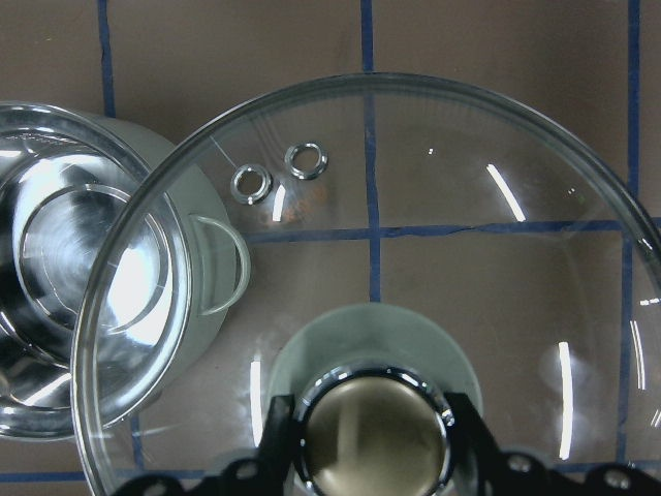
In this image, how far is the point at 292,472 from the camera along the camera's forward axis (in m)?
0.14

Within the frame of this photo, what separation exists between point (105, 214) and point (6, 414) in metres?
0.17

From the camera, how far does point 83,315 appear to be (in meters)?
0.19

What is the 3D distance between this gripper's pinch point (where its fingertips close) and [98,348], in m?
0.12

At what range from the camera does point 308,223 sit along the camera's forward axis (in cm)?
43.9

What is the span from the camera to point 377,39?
43.3cm

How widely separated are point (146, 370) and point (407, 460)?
26.4 cm

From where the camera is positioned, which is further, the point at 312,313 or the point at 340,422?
the point at 312,313

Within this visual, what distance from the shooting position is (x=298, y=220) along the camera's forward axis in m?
0.44

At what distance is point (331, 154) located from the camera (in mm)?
418

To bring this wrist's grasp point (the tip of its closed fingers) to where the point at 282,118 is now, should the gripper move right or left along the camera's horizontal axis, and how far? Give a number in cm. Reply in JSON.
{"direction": "left", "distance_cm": 3.3}

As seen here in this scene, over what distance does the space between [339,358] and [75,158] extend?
0.35 metres

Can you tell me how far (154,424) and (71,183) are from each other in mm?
241

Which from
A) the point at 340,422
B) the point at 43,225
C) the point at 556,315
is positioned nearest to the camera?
the point at 340,422

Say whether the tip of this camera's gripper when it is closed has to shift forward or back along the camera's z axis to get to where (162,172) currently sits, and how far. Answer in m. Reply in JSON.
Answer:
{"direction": "forward", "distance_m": 0.034}

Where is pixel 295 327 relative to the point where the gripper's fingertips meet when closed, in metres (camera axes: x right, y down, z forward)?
(-0.047, 0.017, 0.295)

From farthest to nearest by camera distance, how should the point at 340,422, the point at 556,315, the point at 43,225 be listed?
the point at 556,315
the point at 43,225
the point at 340,422

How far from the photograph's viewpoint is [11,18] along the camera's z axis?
44.4 cm

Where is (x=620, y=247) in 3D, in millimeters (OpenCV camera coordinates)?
(262, -1, 436)

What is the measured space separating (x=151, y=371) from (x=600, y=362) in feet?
1.30

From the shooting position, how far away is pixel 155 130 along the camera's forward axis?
0.45 meters

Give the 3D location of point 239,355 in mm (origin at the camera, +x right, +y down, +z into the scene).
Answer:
(-90, 103, 460)

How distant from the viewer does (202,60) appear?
441 mm

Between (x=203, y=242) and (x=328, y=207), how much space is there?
0.423 feet

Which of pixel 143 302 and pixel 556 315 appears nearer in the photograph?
pixel 143 302

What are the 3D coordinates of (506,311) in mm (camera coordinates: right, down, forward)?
(163, 59, 450)

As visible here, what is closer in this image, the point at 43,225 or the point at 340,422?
the point at 340,422
